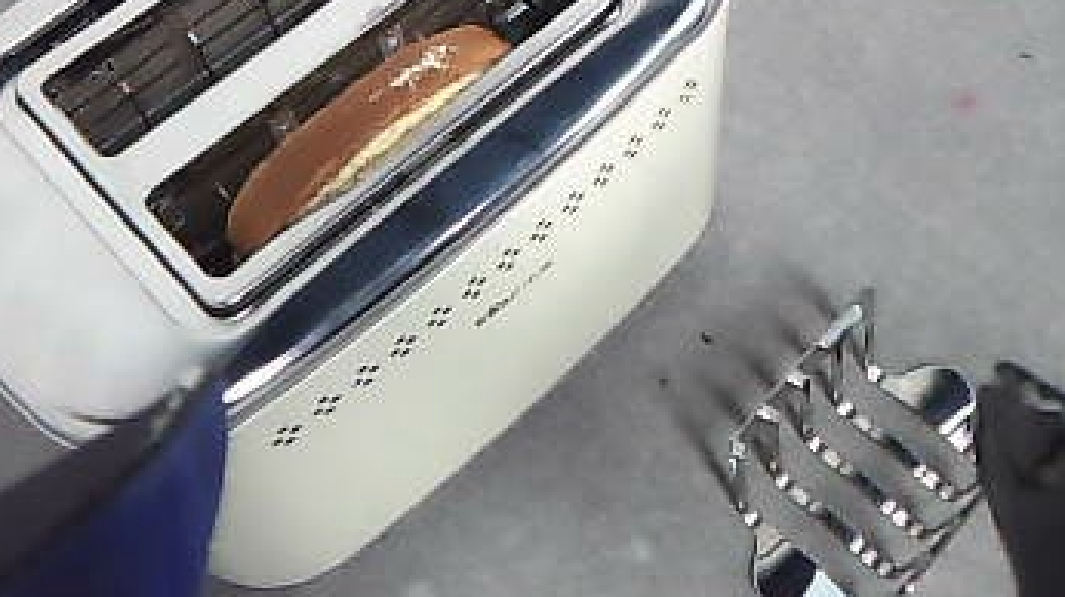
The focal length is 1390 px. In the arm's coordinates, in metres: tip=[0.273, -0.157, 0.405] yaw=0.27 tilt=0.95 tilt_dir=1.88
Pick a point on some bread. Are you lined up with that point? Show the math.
Bread: at (386, 103)
Going straight down, the gripper lands: below the picture
Gap right in the picture ≈ -0.075 m
Gap up in the picture ≈ 0.182 m
Picture right, in the arm's axes = (cos(yaw), sin(yaw)) = (cos(0.27), sin(0.27)) = (0.964, 0.267)
Picture up, in the arm's axes = (-sin(yaw), cos(yaw)) = (-0.267, 0.964)
Move = gap right · picture right + gap up · picture up = -0.075 · (0.964, 0.267) + 0.182 · (-0.267, 0.964) = (-0.121, 0.155) m
New position = tip + move = (0.273, -0.157) + (-0.121, 0.155) = (0.152, -0.002) m
Length of the move = √((-0.121)² + 0.155²) = 0.197 m
Lined up (within 0.02 m)? 0.197 ≥ 0.02, so no
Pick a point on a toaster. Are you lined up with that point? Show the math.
Toaster: at (72, 164)
Going straight down, the gripper lands: below the picture
Gap right in the picture ≈ -0.162 m
Gap up in the picture ≈ 0.162 m
Picture right, in the arm's axes = (cos(yaw), sin(yaw)) = (cos(0.27), sin(0.27)) = (0.964, 0.267)
Picture up, in the arm's axes = (-sin(yaw), cos(yaw)) = (-0.267, 0.964)
Move = gap right · picture right + gap up · picture up = -0.162 · (0.964, 0.267) + 0.162 · (-0.267, 0.964) = (-0.199, 0.113) m
New position = tip + move = (0.273, -0.157) + (-0.199, 0.113) = (0.074, -0.044) m
Length of the move = √((-0.199)² + 0.113²) = 0.229 m
Lined up (within 0.02 m)? 0.229 ≥ 0.02, so no
